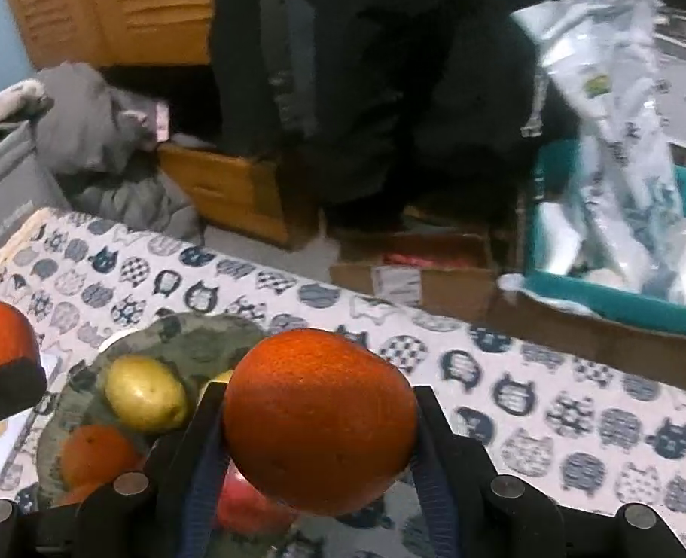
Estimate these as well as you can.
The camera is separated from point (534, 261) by 48 cm.
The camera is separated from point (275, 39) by 54 cm.
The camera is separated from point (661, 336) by 45 cm.
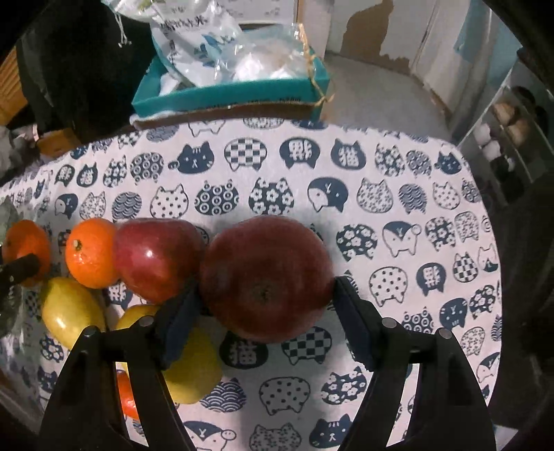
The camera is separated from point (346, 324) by 9 cm.
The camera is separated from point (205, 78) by 32 cm.
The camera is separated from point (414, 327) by 15 cm.
